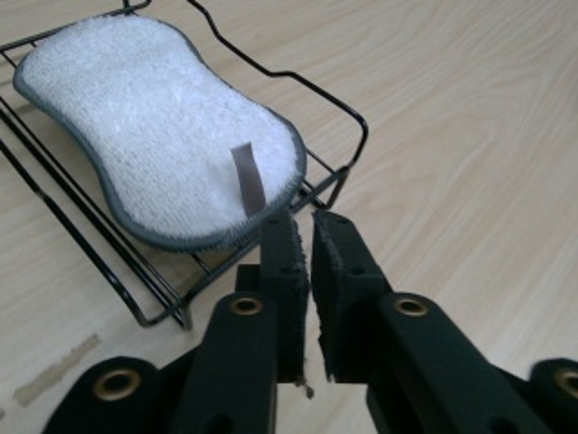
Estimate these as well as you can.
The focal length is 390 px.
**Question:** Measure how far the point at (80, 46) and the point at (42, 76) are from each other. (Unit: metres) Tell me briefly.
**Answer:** A string stretched from the point at (80, 46) to the point at (42, 76) would measure 0.027 m.

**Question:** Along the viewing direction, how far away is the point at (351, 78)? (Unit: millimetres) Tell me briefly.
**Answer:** In this image, the depth of the point at (351, 78) is roughly 317 mm.

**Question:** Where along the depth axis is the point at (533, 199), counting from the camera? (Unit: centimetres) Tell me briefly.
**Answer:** From where the picture was taken, the point at (533, 199) is about 28.0 cm away.

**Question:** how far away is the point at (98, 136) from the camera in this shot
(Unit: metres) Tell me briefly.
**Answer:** Seen from the camera, the point at (98, 136) lies at a depth of 0.175 m.

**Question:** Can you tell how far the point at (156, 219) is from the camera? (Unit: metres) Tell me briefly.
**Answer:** Seen from the camera, the point at (156, 219) lies at a depth of 0.163 m.

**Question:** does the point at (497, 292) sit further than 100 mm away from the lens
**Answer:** Yes.

